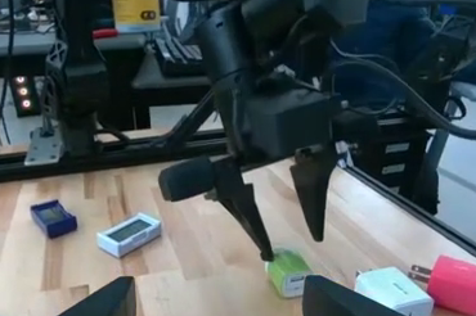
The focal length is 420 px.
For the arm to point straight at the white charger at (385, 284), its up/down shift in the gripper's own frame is 4 inches down.
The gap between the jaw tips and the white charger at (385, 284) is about 10 inches.
